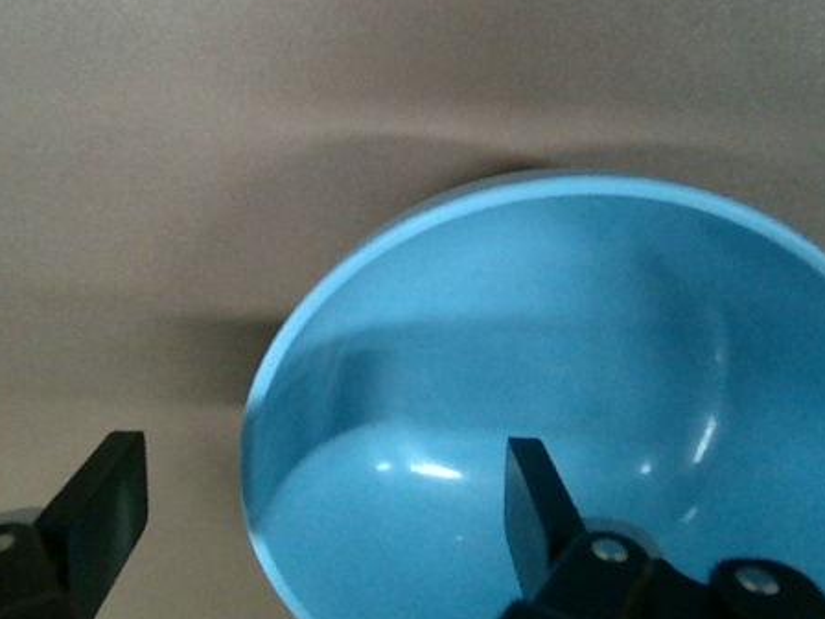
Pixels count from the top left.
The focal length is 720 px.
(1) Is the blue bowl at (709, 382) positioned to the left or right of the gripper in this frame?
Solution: Right.
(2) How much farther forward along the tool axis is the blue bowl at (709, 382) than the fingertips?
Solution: Around 16 millimetres.
